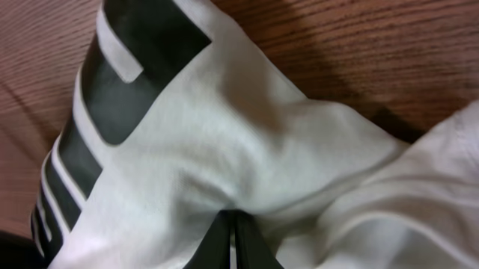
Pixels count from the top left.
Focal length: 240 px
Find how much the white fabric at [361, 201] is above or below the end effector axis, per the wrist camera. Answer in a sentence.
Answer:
In the tool frame, the up-or-down offset from the tool line to the white fabric at [361, 201] is 1.2 cm up.
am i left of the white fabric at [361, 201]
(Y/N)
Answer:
Y
